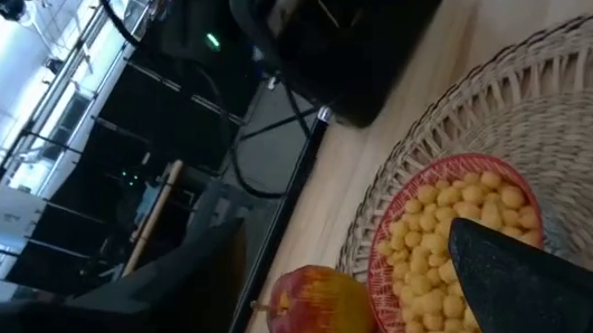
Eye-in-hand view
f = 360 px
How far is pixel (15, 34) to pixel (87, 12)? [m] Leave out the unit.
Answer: 0.77
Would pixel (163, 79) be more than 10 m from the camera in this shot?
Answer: No
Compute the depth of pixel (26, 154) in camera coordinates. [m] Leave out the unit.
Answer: 3.76
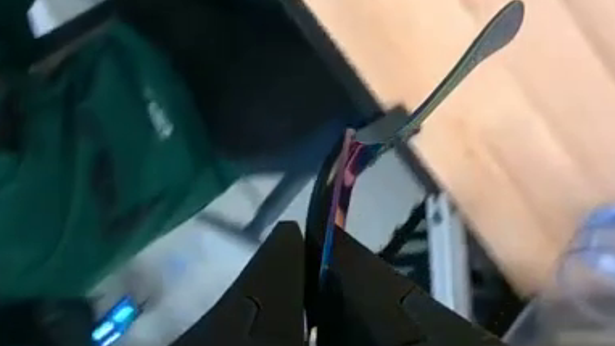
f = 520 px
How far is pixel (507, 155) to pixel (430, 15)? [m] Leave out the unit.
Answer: 0.10
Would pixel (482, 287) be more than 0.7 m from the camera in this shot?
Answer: No
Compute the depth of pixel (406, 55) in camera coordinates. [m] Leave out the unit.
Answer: 0.35
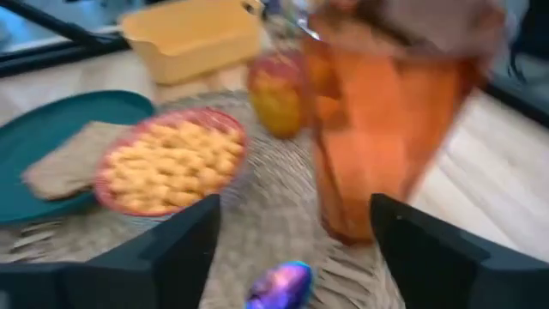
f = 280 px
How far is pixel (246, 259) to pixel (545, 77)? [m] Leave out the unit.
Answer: 2.35
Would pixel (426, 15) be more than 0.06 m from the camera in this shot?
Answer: Yes
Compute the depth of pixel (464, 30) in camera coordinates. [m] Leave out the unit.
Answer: 0.13
